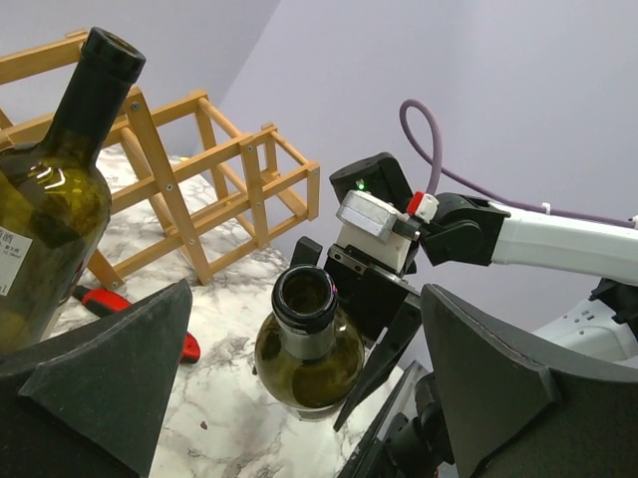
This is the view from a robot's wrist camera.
farther object (the point at (557, 82) | the point at (46, 227)): The point at (557, 82)
the point at (448, 157) z distance from camera: 713 millimeters
front-most of the point at (397, 241), the point at (512, 304): The point at (397, 241)
